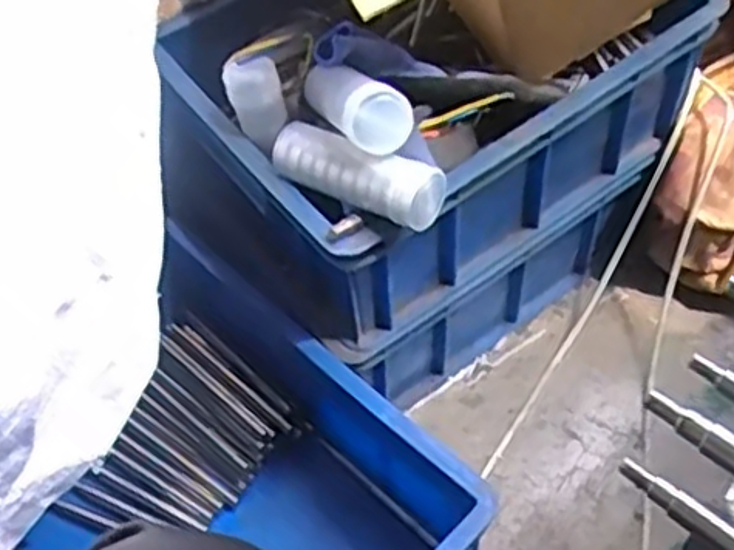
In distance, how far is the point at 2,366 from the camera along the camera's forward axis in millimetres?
520

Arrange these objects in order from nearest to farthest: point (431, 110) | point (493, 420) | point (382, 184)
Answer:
point (382, 184) < point (431, 110) < point (493, 420)

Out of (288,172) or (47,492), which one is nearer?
(47,492)

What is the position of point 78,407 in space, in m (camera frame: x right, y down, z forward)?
(-0.176, 0.080, 0.571)

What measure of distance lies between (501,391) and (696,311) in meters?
0.220

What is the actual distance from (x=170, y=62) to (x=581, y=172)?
14.19 inches

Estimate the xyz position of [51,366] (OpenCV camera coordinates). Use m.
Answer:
(-0.184, 0.054, 0.549)

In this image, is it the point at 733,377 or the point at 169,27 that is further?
the point at 169,27

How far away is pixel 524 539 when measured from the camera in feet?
2.654

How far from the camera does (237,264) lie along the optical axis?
798 millimetres

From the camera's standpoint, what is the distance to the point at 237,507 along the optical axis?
0.826 m

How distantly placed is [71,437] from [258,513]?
288mm

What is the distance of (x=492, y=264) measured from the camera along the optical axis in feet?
2.647

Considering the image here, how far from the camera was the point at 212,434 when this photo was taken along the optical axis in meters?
0.861

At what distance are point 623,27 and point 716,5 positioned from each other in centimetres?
7.4

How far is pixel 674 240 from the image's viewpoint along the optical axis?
2.822 ft

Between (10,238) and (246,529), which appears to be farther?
(246,529)

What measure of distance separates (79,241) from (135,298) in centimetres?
5.0

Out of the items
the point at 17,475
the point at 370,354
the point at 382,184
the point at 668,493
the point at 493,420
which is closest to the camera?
the point at 668,493

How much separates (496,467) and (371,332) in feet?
0.628

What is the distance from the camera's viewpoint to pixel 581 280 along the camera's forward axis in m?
0.965

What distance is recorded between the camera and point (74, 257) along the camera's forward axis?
1.874ft

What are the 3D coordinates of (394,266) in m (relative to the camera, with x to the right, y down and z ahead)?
(0.021, -0.006, 0.704)
